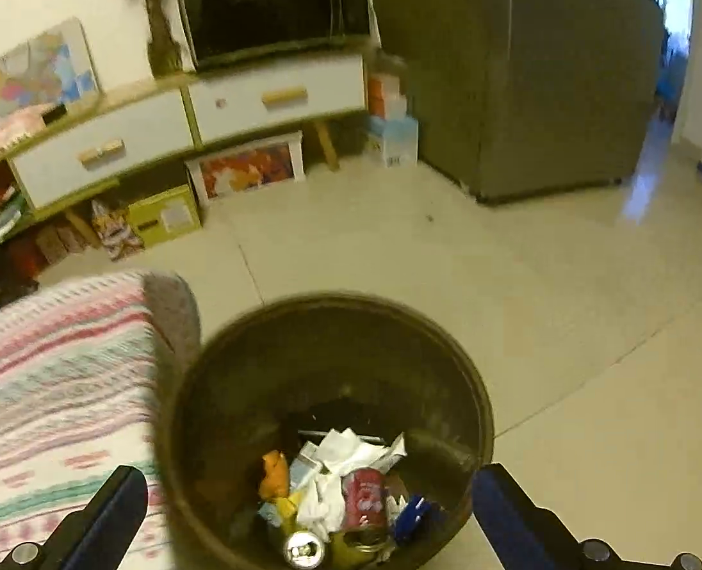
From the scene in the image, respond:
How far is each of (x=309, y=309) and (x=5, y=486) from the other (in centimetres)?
31.3

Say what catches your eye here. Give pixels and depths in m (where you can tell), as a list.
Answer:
- red can [364, 497]: 0.373 m
- dark round trash bin [437, 349]: 0.332 m
- silver can [304, 547]

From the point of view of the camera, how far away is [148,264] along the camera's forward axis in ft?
2.928

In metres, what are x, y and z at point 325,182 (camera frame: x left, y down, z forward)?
(0.069, -0.304, 1.141)

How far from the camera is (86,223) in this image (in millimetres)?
921

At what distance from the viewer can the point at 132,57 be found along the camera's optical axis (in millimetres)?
902

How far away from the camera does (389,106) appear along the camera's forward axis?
1120mm

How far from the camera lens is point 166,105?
0.824m

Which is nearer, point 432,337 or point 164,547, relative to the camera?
point 164,547

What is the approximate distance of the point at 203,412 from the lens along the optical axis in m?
0.319

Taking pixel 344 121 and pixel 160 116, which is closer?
pixel 160 116

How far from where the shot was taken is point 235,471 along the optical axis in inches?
15.13

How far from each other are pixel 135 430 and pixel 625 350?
2.751 feet

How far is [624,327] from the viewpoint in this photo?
2.320 feet

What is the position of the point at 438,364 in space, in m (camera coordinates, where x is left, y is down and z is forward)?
(-0.077, 0.068, 0.335)

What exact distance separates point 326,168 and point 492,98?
1.845ft

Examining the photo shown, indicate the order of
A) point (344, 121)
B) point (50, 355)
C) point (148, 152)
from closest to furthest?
1. point (50, 355)
2. point (148, 152)
3. point (344, 121)

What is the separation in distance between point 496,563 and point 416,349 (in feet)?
1.088
